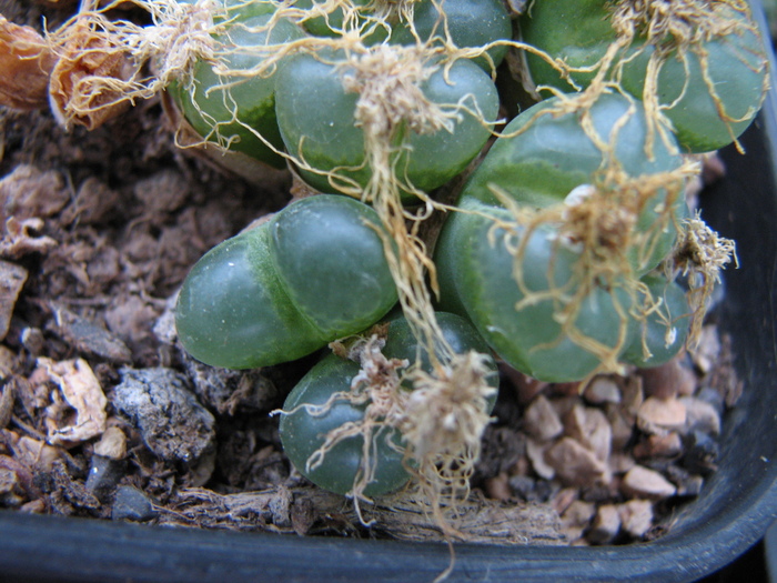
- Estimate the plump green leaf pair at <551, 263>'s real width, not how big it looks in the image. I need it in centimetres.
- 1.9 centimetres
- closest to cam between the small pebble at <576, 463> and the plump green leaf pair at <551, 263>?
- The plump green leaf pair
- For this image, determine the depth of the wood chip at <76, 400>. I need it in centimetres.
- 7.0 centimetres
